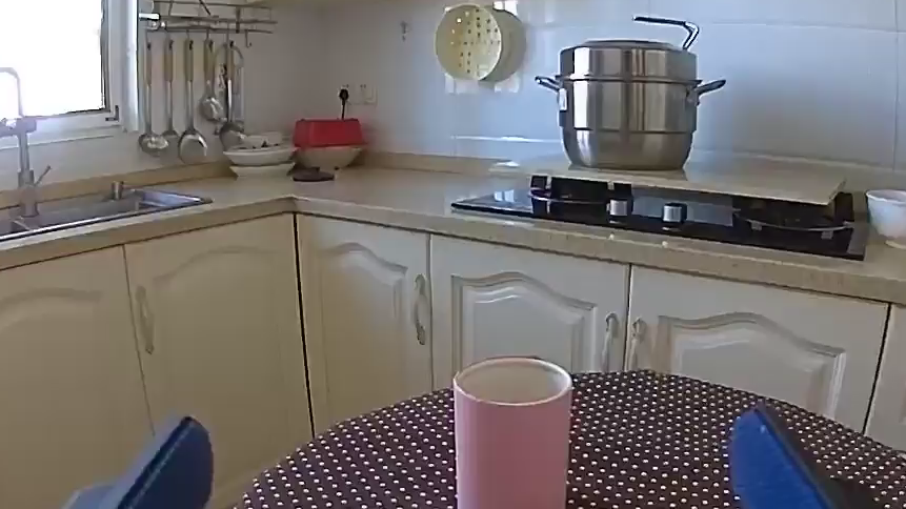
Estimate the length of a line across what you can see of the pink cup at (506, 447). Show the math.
True span ~ 7.6 cm
Edge pixels: (456, 447), (567, 447)
Span in the image = 567 - 456 = 111 px
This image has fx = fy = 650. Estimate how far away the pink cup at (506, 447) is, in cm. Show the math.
Depth = focal length * true span / span in the image = 650 * 7.6 / 111 = 44.5 cm
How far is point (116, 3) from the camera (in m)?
1.605
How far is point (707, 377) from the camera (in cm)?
93.5
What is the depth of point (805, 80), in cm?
125.9
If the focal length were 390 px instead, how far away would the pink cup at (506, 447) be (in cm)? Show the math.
Depth = focal length * true span / span in the image = 390 * 7.6 / 111 = 26.7 cm
